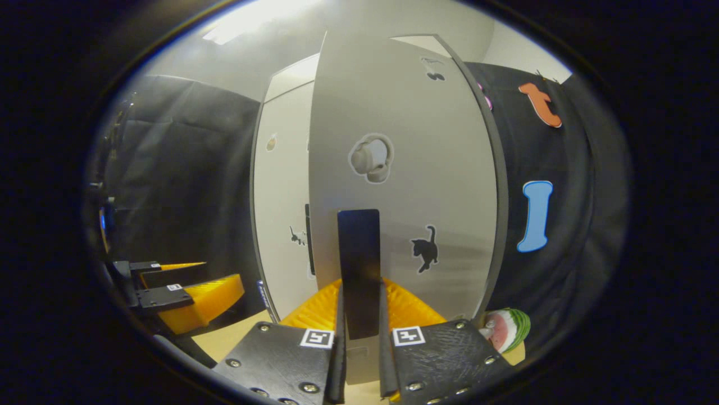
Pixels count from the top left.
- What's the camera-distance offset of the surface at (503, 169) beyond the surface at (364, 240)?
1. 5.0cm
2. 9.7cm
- 1
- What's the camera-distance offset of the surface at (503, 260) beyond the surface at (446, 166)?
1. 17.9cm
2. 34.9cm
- 2
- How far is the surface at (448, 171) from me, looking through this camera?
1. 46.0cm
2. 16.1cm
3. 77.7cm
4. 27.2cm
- 2
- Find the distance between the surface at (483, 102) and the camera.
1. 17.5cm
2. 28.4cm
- 1
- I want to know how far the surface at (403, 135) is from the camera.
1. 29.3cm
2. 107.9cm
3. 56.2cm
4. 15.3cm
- 4
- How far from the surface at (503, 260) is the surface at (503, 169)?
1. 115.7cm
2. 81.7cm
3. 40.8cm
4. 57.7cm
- 4
